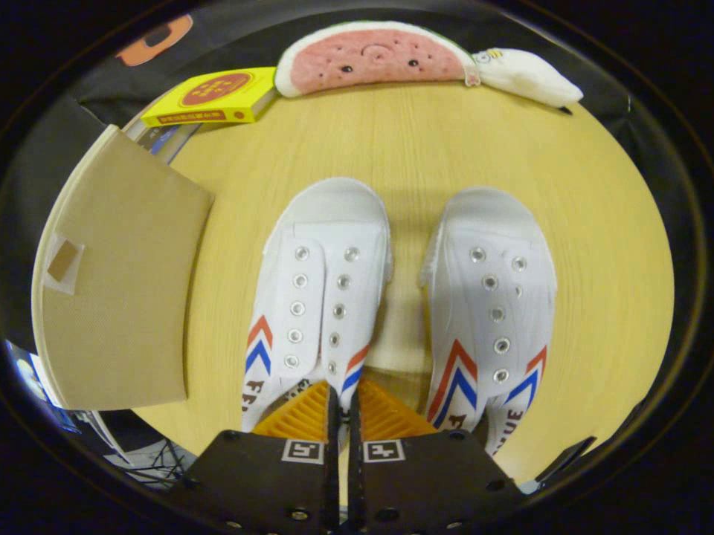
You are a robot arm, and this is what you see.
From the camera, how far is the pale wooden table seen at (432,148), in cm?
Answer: 19.7 centimeters
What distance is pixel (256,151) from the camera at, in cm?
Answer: 23.4 centimeters
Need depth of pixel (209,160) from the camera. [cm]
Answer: 24.7 centimeters
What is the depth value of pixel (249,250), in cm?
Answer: 19.4 centimeters
